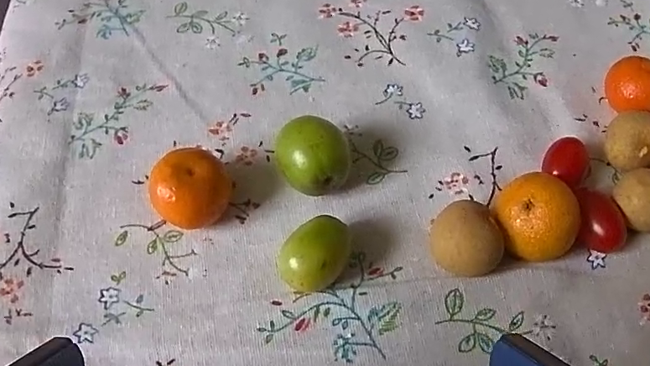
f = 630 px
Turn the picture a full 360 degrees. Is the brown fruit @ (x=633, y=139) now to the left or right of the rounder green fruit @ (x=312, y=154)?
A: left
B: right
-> B
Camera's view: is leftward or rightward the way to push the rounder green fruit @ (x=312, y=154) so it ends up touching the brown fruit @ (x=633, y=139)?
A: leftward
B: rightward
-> B
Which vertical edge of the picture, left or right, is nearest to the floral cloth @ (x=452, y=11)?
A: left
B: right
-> B
